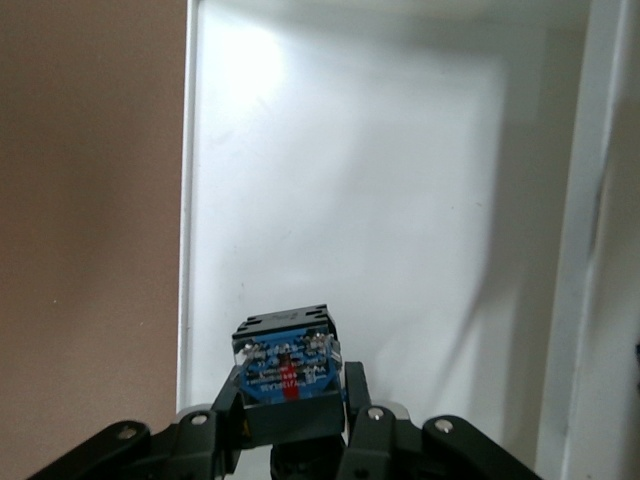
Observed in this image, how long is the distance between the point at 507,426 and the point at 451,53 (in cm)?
17.5

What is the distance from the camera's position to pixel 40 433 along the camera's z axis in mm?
259

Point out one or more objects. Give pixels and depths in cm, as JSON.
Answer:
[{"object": "tray floor", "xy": [351, 181], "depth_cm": 17.0}, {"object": "button", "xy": [291, 391], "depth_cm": 12.4}]

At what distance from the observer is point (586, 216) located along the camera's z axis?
120mm

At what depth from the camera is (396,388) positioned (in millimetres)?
180

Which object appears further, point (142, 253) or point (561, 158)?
point (142, 253)

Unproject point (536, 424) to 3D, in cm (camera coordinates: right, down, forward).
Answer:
(10.3, 8.8, 18.5)

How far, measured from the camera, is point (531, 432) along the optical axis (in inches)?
7.30

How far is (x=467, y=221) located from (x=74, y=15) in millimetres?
254

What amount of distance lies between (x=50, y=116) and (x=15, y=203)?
0.059 meters

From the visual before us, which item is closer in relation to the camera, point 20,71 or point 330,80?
point 330,80

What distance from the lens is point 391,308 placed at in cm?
17.6

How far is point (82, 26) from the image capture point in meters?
0.231

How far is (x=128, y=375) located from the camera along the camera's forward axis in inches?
10.19

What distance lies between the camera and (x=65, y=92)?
0.768 ft

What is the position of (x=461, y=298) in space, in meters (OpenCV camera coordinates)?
(0.064, 0.026, 0.177)

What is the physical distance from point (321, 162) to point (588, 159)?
3.82 inches

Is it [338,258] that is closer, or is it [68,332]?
[338,258]
